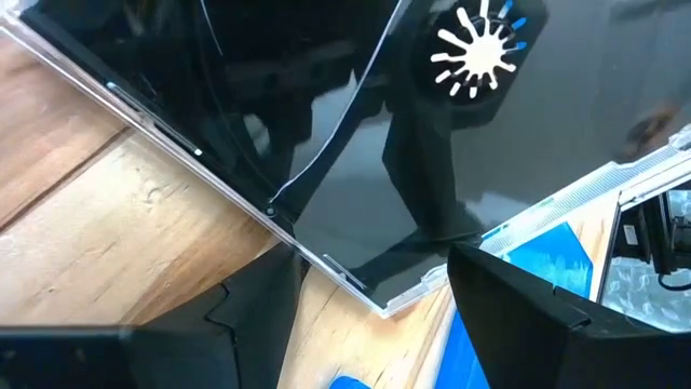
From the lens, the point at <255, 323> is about 6.8 centimetres away.
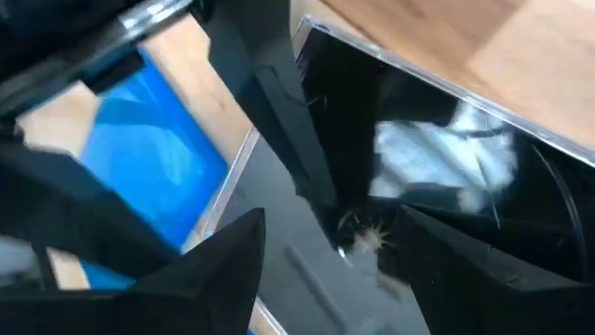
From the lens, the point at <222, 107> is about 17.5 centimetres away.
